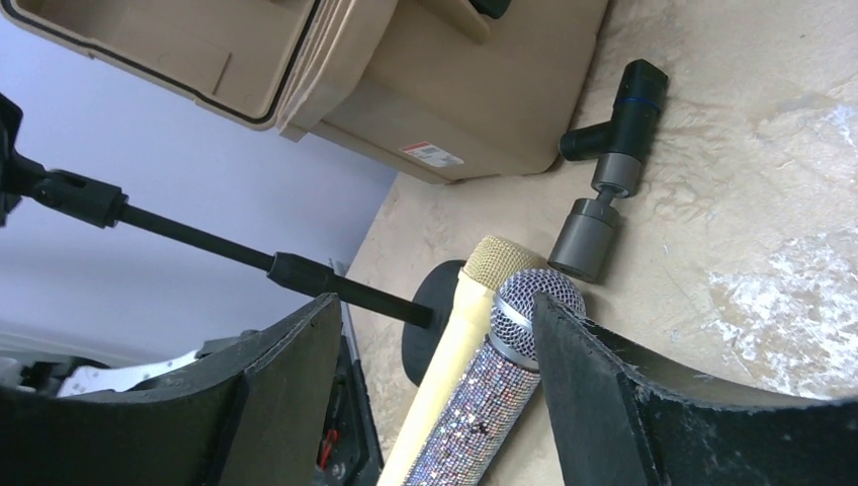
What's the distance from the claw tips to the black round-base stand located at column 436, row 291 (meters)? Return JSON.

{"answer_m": 0.223}

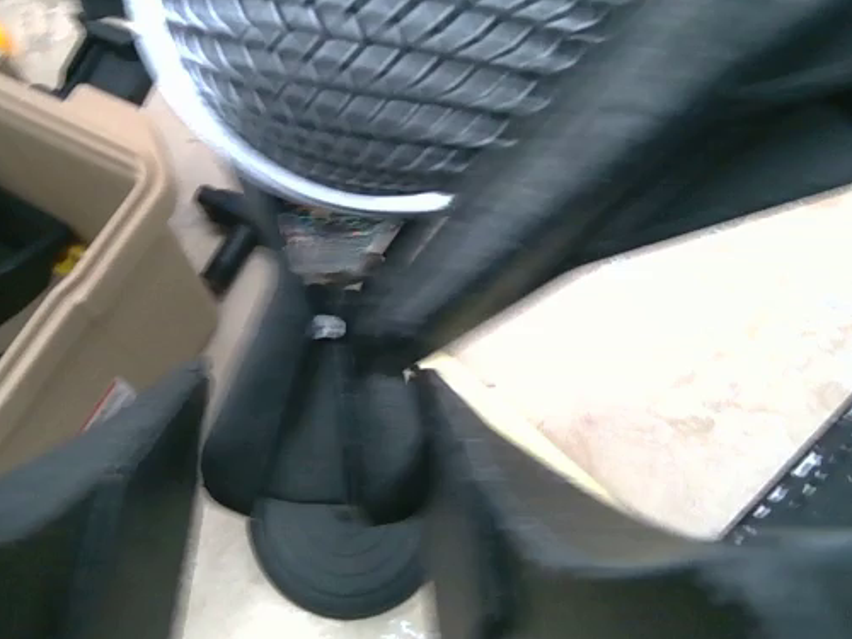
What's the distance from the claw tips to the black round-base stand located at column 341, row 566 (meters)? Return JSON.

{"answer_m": 0.270}

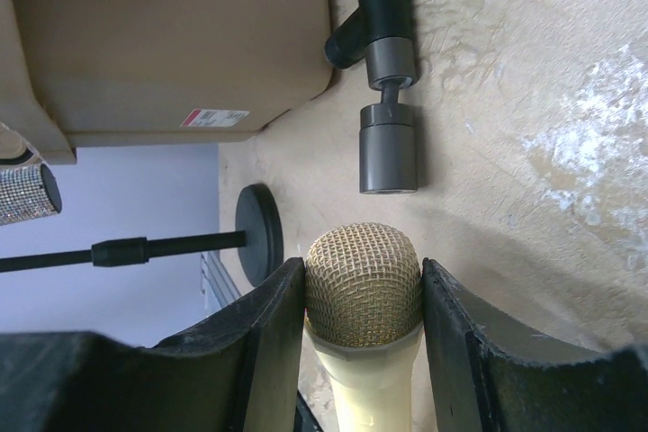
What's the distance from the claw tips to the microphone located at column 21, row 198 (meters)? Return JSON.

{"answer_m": 0.271}

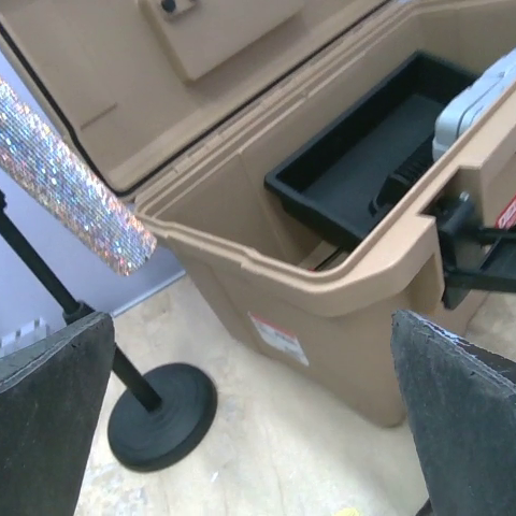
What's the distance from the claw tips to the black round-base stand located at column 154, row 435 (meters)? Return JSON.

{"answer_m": 0.299}

